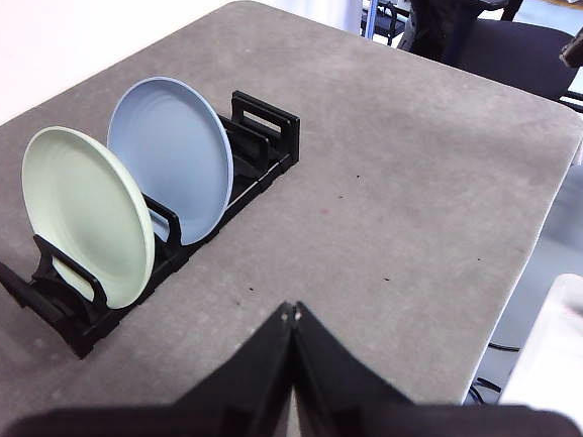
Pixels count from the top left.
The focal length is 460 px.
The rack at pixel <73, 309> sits 19.5 in from the camera.
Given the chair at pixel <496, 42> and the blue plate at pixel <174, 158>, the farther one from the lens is the chair.
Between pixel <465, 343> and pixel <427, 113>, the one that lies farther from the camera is pixel <427, 113>.
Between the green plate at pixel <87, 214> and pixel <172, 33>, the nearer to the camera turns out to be the green plate at pixel <87, 214>.
